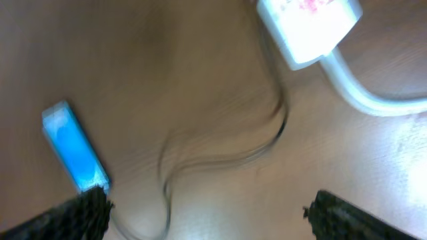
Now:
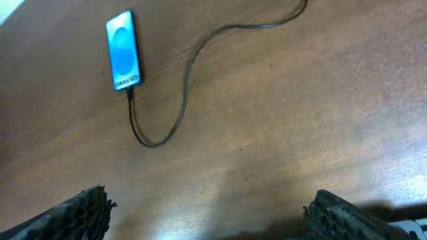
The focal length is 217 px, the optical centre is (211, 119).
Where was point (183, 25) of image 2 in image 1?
[140, 125]
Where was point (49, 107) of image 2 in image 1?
[11, 207]
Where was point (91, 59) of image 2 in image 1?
[41, 158]
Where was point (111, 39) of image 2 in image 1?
[56, 140]
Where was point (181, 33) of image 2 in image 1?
[141, 134]
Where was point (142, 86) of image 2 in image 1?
[113, 190]
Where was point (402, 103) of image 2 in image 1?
[394, 211]
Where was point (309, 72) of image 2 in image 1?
[297, 181]
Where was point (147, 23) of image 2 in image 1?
[94, 121]
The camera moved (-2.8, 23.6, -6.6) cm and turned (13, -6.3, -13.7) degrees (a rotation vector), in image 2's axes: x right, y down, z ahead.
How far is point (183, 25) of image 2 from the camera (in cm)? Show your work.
Same point in image 1: (140, 125)
Lens distortion: small
Without the rotation = (140, 125) rotated by (-13, 6.3, 13.7) degrees = (159, 160)
Disparity in y = 160 - 25 = 135 px
Pixels from centre = 160 - 119 = 41 px
Depth = (focal length * move down - pixels from centre * move ahead) / disparity = (217 * 23.6 - 41 * (-6.6)) / 135 = (5121.2 - (-270.6)) / 135 = 5391.8 / 135 = 39.9 cm
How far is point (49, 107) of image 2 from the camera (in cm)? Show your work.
Same point in image 1: (11, 207)
Lens distortion: small
Without the rotation = (11, 207) rotated by (-13, 6.3, 13.7) degrees = (15, 208)
Disparity in y = 208 - 107 = 101 px
Pixels from centre = 208 - 119 = 89 px
Depth = (focal length * move down - pixels from centre * move ahead) / disparity = (217 * 23.6 - 89 * (-6.6)) / 101 = (5121.2 - (-587.4)) / 101 = 5708.6 / 101 = 56.5 cm
